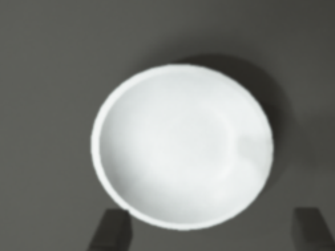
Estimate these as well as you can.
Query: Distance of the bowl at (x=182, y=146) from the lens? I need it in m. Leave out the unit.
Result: 0.203
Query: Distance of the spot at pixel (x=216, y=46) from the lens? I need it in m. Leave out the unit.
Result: 0.186
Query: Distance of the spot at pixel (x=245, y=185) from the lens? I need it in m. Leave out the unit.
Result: 0.195
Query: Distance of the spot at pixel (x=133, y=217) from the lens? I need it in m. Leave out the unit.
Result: 0.229
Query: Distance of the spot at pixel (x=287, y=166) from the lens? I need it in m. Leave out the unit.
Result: 0.205
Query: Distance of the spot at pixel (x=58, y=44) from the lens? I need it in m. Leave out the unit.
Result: 0.195
